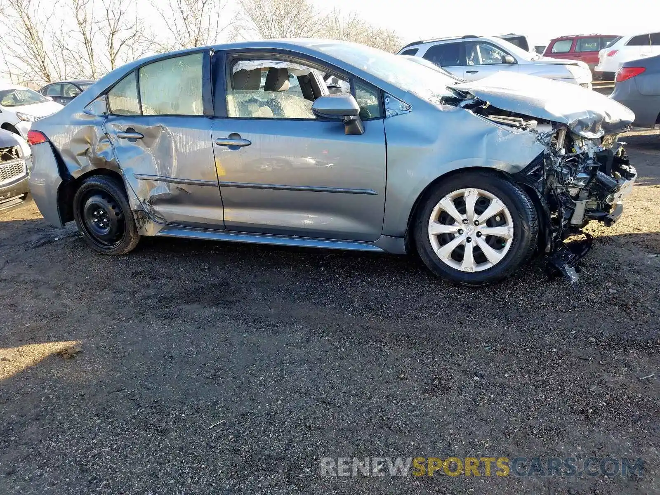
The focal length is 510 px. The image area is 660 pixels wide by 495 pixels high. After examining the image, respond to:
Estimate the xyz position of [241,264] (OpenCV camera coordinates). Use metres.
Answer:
(-0.73, 0.14, 4.15)

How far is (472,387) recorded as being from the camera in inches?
96.0

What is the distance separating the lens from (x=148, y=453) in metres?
2.16

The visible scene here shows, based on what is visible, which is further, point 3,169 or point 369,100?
point 3,169

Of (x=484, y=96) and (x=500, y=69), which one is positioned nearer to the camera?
(x=484, y=96)

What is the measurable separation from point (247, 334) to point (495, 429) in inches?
60.1

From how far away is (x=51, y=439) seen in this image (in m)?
2.29

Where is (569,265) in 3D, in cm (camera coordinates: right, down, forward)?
(158, 12, 334)

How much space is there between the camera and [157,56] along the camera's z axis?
4.04 meters

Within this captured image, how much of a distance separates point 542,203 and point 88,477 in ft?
9.53

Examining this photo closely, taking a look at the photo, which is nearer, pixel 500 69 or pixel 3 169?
pixel 3 169

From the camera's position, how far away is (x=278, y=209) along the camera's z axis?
3740 mm

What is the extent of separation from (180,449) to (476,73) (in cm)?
1042

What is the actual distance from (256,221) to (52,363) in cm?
163

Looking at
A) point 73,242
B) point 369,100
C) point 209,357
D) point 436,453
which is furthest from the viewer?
point 73,242

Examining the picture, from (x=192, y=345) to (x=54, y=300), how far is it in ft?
4.76

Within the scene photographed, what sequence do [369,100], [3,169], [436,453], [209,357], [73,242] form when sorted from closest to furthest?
[436,453]
[209,357]
[369,100]
[73,242]
[3,169]

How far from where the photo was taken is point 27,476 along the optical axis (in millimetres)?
2078

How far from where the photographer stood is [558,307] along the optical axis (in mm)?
3096

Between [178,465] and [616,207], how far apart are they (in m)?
3.15

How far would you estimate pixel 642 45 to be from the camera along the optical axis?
50.4 ft

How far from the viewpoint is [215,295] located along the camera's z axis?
3.64 metres

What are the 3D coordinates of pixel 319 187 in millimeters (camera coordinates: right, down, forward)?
(-74, -420, 3547)
